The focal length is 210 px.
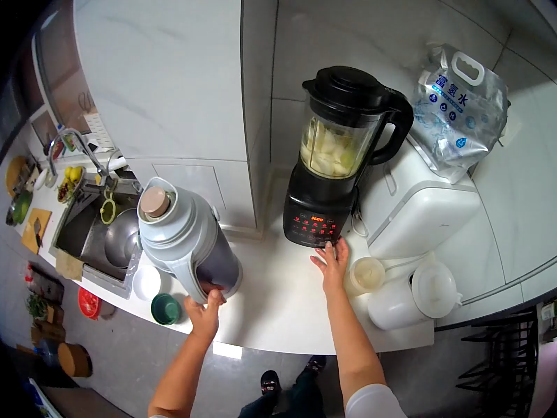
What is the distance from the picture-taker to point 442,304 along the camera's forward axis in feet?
1.014

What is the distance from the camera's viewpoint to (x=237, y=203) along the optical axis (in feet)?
1.860

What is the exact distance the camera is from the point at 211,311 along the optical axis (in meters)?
0.332

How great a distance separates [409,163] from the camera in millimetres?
414

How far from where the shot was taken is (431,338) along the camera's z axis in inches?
17.88

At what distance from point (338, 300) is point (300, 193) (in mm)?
276

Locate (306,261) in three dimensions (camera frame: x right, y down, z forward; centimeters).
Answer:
(8.1, 15.3, 61.2)

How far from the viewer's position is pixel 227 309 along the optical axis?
0.540 metres

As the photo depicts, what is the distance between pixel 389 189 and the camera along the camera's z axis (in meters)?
0.473

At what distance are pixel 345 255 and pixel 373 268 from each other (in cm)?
9.0

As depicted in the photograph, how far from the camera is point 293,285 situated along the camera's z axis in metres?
0.573

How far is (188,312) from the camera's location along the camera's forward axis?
338mm

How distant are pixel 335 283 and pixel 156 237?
41.5 centimetres

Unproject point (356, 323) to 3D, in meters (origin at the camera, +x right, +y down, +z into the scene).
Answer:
(0.162, 0.246, 0.388)

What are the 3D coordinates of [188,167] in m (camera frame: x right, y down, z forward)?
(-0.288, -0.132, 0.631)

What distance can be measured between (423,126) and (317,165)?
10.92 inches

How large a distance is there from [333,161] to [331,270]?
276mm
